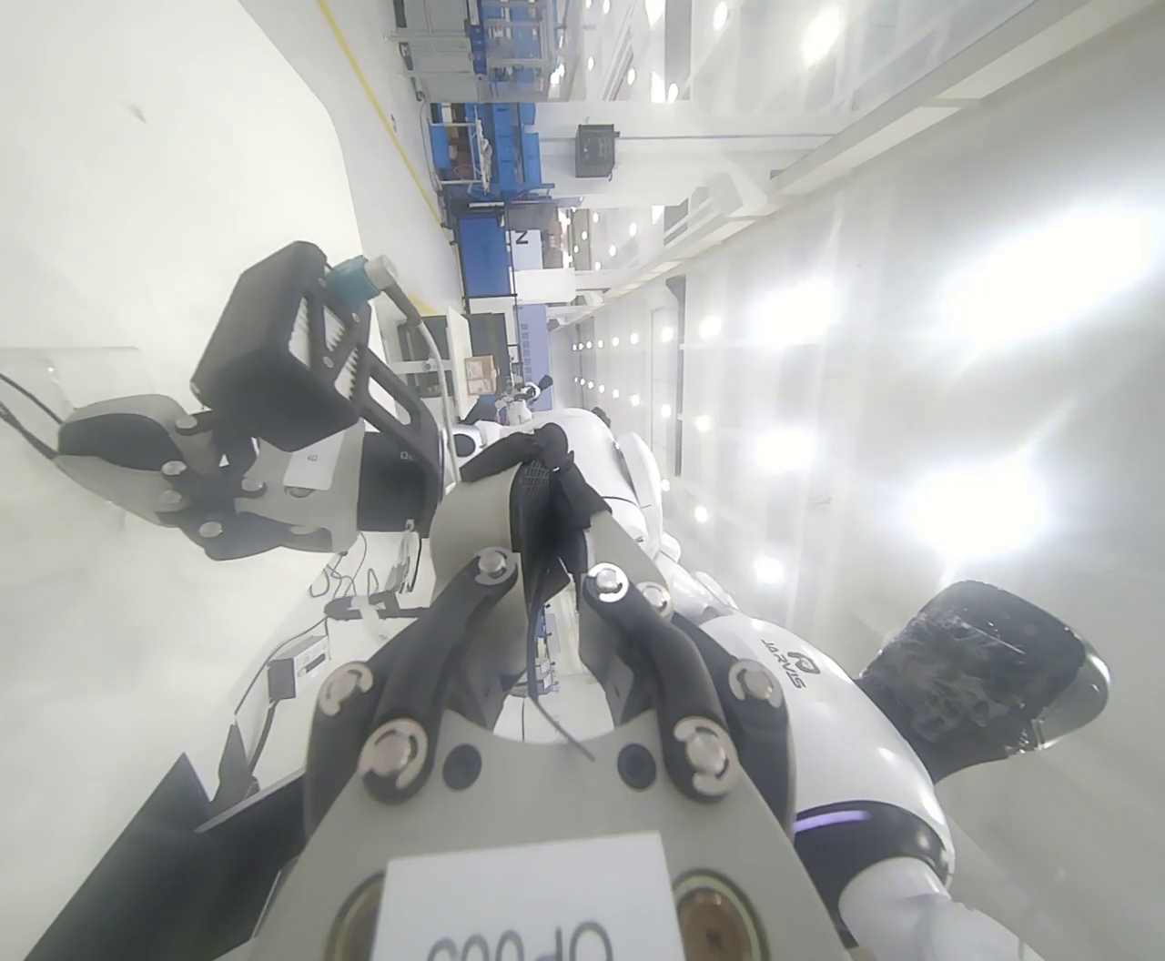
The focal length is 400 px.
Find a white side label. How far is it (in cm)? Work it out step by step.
Position in the image: (596, 899)
Edges: (383, 896), (672, 896)
Size in the image = 672 − 383 = 289 px
Physical size ≈ 3.5 cm
Depth = focal length × physical size / size in the image = 400 × 3.5 / 289 = 4.8 cm
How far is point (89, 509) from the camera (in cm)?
23.3
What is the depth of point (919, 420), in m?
3.560
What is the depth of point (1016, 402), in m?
3.032
